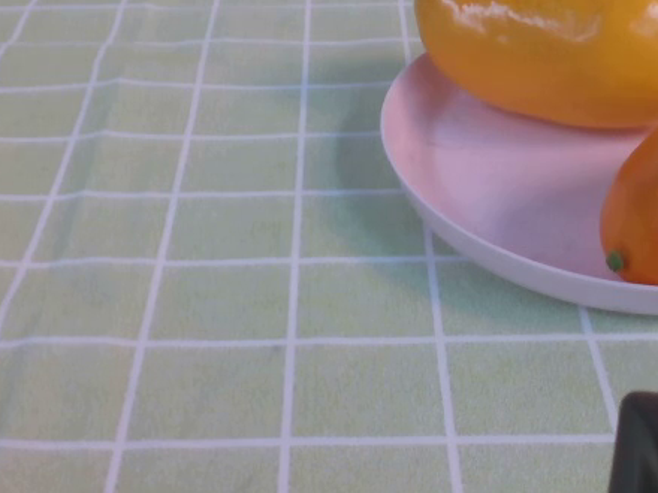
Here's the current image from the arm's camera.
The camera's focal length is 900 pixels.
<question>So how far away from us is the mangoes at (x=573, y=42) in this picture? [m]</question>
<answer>Somewhere near 0.336 m.</answer>
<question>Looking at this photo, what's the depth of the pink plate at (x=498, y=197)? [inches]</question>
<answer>Maybe 13.5 in.</answer>
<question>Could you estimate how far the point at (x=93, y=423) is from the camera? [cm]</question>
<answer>Around 26.9 cm.</answer>
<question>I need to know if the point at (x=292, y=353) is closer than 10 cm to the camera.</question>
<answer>no</answer>
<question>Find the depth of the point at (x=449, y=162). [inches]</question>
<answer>14.2 in.</answer>
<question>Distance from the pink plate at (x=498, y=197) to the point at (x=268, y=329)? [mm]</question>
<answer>That's roughly 107 mm.</answer>
